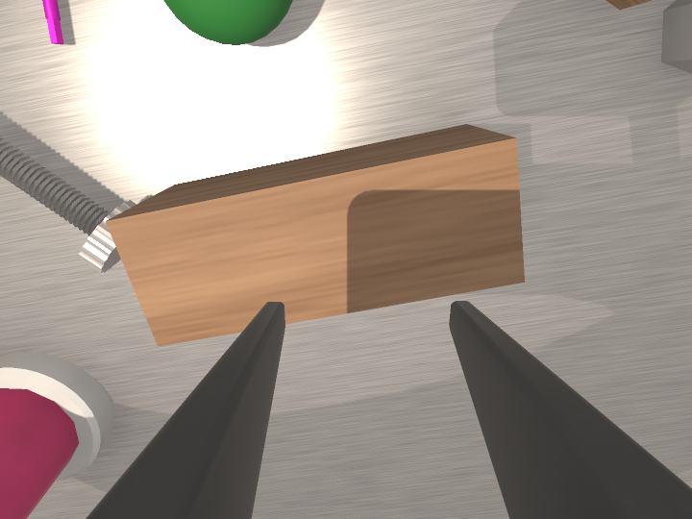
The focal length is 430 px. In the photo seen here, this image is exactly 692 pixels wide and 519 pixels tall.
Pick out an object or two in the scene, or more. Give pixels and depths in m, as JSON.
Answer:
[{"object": "bolt", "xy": [63, 204], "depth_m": 0.209}, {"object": "block", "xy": [327, 234], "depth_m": 0.167}]

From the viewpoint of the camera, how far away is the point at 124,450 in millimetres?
300

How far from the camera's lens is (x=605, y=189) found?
0.230 meters

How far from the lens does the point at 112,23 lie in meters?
0.204

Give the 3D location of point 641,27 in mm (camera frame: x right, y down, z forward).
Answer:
(139, -109, 202)

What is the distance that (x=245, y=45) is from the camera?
20.7 centimetres

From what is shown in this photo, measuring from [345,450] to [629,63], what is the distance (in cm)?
27.9

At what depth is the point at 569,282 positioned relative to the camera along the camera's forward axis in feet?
0.821

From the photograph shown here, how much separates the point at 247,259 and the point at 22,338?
195 millimetres

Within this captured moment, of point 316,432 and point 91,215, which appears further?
point 316,432

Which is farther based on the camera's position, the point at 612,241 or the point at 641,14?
the point at 612,241

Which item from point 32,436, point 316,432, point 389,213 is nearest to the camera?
point 389,213

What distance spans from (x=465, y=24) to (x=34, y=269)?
0.269 m

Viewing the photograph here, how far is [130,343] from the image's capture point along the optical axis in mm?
268

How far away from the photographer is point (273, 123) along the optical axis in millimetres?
220

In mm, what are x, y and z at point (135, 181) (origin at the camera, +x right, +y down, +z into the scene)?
(-113, -42, 231)

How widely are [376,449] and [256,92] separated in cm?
23.9

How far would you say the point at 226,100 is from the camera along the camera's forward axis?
216mm
